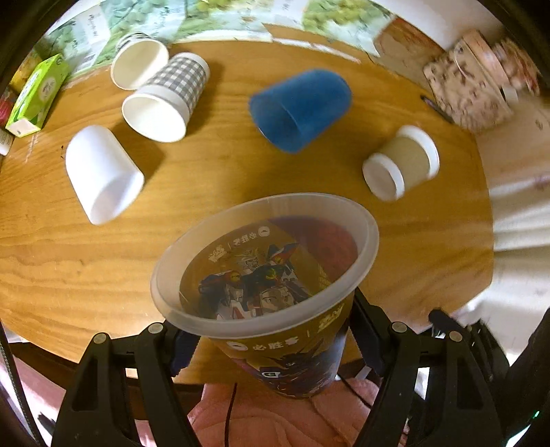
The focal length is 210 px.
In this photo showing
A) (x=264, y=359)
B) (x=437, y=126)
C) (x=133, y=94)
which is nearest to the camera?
(x=264, y=359)

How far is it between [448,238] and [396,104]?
23.5 cm

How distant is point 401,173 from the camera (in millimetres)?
179

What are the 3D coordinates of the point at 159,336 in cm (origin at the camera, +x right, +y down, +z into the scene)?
(-4.5, 4.2, 6.6)

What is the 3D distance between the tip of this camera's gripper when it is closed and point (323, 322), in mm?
74

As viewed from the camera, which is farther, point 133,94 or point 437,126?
point 437,126

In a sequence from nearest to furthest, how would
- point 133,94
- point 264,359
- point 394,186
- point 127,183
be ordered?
point 264,359 → point 133,94 → point 127,183 → point 394,186

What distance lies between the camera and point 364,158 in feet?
0.763

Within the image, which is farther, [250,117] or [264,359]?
[250,117]

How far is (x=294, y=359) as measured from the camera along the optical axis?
0.067 metres

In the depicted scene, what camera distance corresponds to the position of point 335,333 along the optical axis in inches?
2.78

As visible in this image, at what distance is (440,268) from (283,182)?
0.910 ft

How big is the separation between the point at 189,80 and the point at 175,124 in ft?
0.146

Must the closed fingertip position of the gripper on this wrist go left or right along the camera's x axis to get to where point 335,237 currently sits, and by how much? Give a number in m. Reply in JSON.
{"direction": "right", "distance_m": 0.025}

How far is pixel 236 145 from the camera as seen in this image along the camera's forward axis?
20.1cm

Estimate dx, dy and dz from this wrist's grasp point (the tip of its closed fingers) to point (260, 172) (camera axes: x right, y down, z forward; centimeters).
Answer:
(-1.5, -9.2, 7.4)

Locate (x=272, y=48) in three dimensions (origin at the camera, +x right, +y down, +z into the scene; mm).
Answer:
(-5, -260, 221)

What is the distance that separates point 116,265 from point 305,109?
0.233 metres

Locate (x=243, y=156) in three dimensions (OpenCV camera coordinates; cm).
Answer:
(-3.2, -7.3, 20.2)

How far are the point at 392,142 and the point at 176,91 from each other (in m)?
0.223

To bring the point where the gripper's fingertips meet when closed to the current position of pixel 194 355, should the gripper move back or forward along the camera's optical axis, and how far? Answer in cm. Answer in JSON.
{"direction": "forward", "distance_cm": 4.8}

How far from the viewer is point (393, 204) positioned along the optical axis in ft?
0.778

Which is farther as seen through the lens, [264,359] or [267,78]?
[267,78]

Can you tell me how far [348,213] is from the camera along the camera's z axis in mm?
83

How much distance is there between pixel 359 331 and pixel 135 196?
0.216 meters

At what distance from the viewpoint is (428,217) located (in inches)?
9.90

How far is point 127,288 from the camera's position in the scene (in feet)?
0.555
